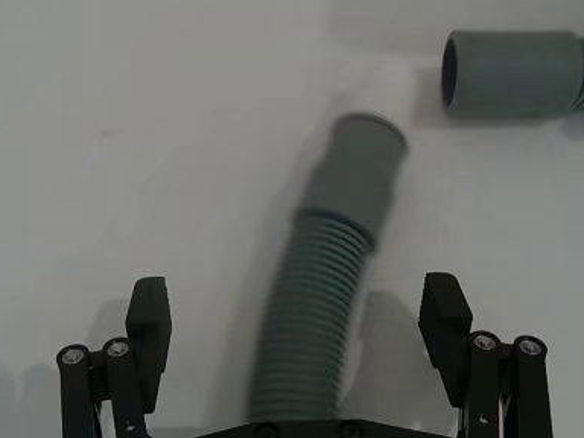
Q: between the point at (134, 136) and the point at (19, 303) which is further from camera
A: point at (134, 136)
Q: The point at (64, 269) and the point at (134, 136): distance, in millimetres? Leave out the unit.
A: 47
Q: Give me the range from the camera to the point at (400, 300). (Unit: millimetres) Leave out the unit.
A: 168
Q: What's the depth to the point at (60, 317), in millimetres? Leave out the unit.
A: 159
